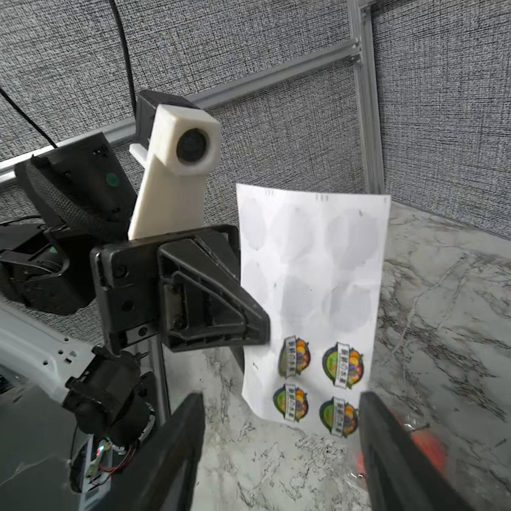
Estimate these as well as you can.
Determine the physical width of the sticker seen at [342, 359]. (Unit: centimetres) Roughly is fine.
2
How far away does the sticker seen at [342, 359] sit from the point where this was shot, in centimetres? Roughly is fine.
13
